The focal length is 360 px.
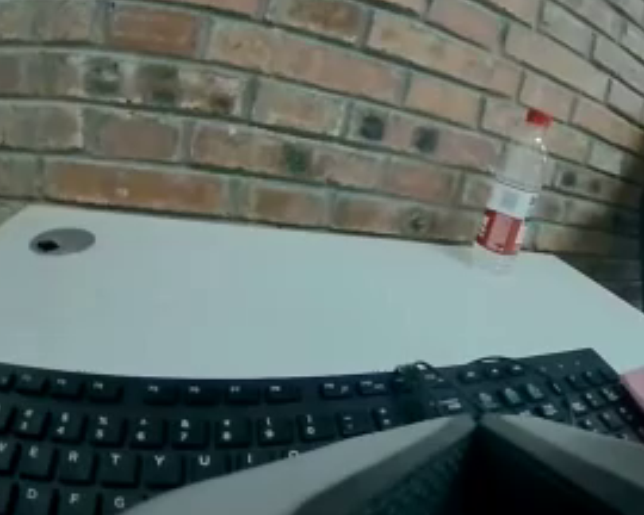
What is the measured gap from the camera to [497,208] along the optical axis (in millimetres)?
411

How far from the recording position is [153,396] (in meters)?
0.180

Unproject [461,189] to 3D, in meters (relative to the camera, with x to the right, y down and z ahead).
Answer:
(0.202, -0.104, 0.505)

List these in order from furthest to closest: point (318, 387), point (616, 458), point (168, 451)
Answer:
point (318, 387)
point (168, 451)
point (616, 458)

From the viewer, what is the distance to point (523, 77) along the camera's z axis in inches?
17.36

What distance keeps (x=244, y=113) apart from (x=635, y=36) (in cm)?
67.0

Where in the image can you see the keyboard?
(170, 437)

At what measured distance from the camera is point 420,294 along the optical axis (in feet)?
1.218

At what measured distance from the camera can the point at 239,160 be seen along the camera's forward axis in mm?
455

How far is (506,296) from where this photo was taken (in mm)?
388

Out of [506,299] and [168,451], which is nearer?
[168,451]

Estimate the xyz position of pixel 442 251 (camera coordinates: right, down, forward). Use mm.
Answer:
(170, -8, 501)

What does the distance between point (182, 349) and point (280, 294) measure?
10.7cm

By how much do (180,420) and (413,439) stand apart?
0.124 m

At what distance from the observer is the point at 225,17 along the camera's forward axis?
1.268ft

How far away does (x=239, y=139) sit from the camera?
0.444 metres

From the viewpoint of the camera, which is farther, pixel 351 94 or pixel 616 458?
pixel 351 94

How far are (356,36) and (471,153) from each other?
228 millimetres
